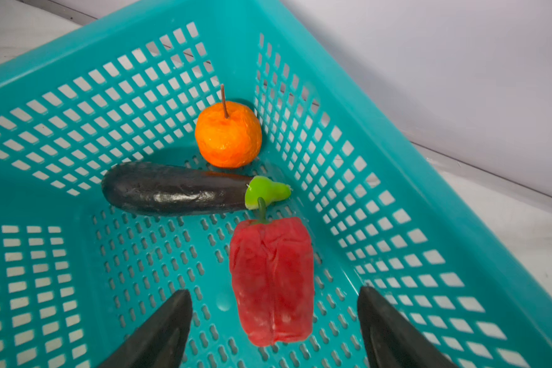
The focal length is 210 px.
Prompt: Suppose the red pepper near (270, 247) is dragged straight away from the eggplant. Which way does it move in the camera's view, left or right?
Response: Right.

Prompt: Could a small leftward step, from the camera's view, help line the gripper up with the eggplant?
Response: Yes.

